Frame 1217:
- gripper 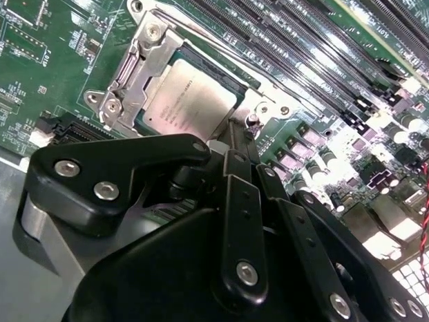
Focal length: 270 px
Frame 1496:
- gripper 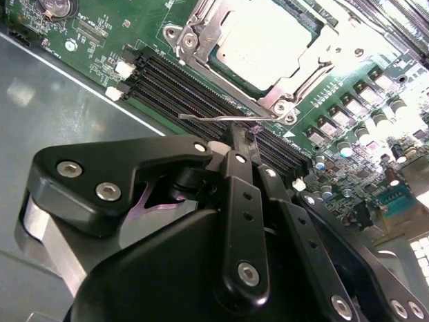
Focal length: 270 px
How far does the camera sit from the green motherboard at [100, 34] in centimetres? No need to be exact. 17 centimetres
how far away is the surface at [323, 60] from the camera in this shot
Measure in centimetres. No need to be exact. 15 centimetres
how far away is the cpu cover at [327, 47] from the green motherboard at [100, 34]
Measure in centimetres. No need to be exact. 14 centimetres
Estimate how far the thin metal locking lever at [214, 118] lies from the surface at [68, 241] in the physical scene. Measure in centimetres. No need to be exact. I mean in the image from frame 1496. 14 centimetres
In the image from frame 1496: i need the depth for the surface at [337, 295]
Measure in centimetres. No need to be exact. 7 centimetres
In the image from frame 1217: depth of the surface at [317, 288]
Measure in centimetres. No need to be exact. 7 centimetres
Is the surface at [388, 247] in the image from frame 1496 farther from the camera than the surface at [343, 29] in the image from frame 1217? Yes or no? yes
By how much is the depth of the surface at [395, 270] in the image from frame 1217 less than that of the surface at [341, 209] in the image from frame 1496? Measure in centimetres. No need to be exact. 6 centimetres
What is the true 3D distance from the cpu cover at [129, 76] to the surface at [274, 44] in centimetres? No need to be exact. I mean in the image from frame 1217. 8 centimetres
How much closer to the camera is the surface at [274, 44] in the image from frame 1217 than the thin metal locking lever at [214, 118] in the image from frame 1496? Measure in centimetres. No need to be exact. 6 centimetres
